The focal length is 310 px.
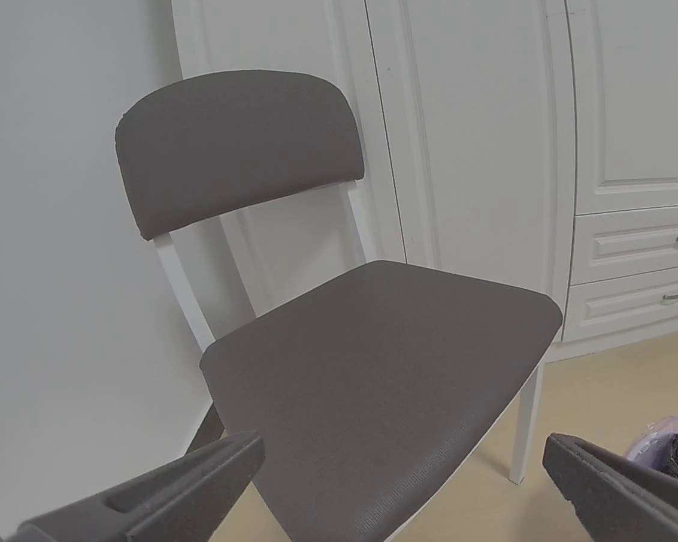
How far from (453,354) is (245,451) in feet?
0.85

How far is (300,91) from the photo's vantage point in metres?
0.48

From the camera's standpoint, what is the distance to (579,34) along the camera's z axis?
1.355ft

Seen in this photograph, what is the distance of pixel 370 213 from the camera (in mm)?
646

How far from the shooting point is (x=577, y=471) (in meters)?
0.06

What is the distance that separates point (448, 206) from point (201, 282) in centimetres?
73.2

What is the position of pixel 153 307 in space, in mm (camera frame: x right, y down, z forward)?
(-459, 84, 723)

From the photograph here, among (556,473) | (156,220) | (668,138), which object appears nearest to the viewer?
(556,473)

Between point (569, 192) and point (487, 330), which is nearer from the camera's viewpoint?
point (487, 330)

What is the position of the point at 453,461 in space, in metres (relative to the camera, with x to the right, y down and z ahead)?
(0.083, 0.148, 0.204)

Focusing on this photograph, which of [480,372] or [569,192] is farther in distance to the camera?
[569,192]

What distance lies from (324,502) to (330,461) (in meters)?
0.04

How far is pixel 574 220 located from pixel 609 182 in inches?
4.92

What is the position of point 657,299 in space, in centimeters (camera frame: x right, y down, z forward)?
(90.2, 7.4, 59.5)

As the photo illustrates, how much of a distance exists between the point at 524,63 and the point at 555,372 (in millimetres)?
787

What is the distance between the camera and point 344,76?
0.54 meters

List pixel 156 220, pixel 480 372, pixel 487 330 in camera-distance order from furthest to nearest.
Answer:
pixel 156 220
pixel 487 330
pixel 480 372

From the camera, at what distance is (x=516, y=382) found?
0.25 meters

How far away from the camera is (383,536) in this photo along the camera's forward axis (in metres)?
0.17

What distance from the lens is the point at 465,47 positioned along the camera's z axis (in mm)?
481

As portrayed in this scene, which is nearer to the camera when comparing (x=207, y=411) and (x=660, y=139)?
(x=660, y=139)

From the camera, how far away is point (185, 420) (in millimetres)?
729

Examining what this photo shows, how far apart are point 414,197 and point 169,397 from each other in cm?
74.1
